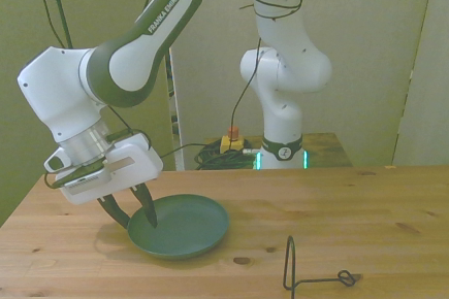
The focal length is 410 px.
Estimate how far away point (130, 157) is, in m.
0.686
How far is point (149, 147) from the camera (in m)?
0.694
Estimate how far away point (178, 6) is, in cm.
63.3
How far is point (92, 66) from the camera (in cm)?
58.0
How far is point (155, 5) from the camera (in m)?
0.612
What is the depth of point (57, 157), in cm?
68.7
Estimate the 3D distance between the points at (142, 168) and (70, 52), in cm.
21.6
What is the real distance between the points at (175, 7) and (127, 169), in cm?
27.2
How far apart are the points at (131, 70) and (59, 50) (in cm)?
14.2
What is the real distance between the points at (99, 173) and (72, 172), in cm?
4.8
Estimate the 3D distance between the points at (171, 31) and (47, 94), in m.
0.213
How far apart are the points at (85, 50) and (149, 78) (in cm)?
13.6
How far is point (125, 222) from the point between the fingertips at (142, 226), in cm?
3.5
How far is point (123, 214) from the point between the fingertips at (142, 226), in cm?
4.4
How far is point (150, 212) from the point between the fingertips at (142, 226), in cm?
5.0
